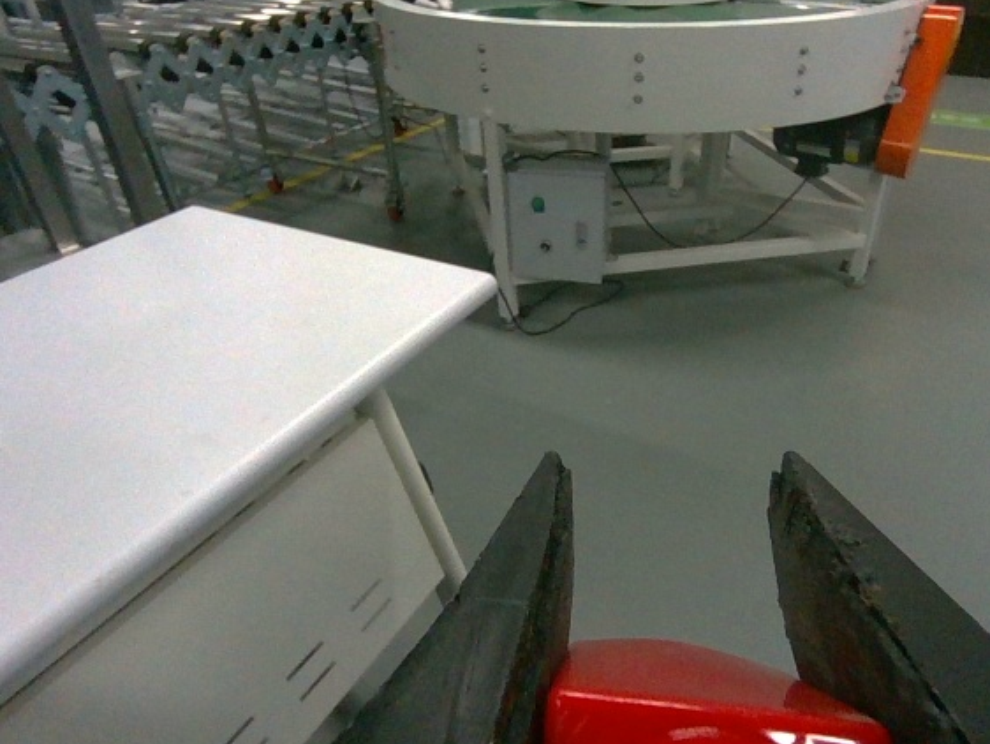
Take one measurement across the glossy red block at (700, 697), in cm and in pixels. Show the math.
Physical size ~ 2.9 cm
Edges: (546, 697), (832, 697)
Size in pixels = 832 - 546 = 286 px
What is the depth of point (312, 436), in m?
0.554
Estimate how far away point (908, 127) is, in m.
1.849
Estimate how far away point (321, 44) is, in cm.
226.9
